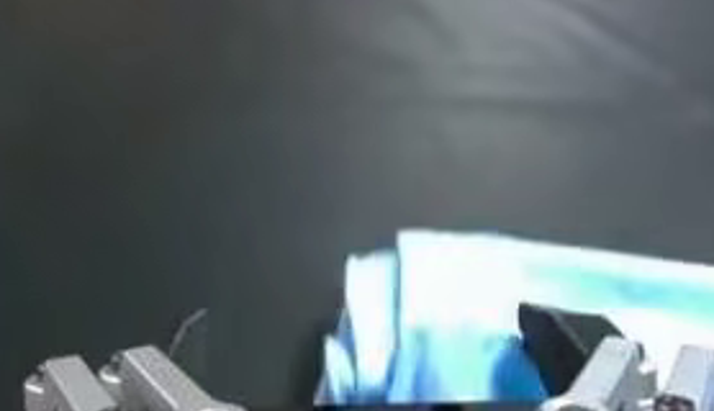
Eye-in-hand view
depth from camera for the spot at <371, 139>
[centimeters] About 35.3 cm
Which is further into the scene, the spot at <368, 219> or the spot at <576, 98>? The spot at <576, 98>
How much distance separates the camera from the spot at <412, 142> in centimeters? About 35.3 cm
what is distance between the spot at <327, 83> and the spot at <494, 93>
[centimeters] About 7.7 cm
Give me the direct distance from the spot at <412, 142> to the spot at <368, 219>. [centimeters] About 5.4 cm
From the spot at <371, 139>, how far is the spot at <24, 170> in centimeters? About 13.9 cm
